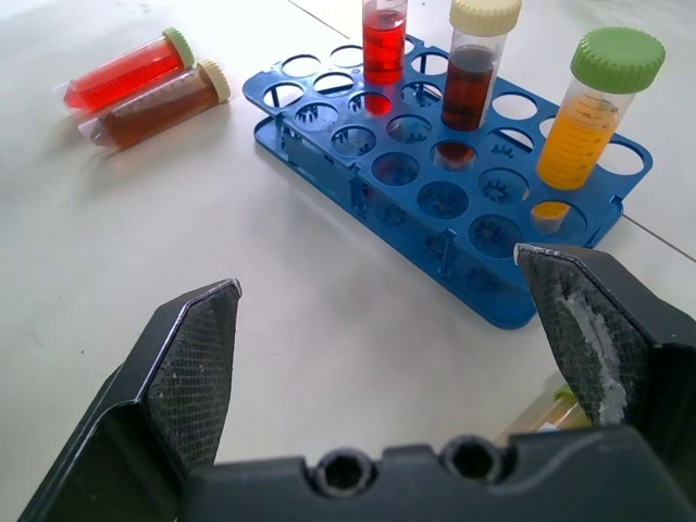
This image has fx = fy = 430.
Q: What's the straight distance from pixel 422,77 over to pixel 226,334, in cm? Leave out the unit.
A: 25.6
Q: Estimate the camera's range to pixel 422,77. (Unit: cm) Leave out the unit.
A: 29.1
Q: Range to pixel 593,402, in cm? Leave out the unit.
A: 7.2
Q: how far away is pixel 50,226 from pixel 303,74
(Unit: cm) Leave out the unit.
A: 20.5
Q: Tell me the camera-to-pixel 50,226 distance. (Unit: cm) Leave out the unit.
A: 29.4
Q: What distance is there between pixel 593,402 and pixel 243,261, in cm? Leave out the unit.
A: 23.2
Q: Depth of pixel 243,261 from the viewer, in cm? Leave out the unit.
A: 27.6
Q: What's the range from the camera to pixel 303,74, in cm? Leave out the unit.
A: 29.6
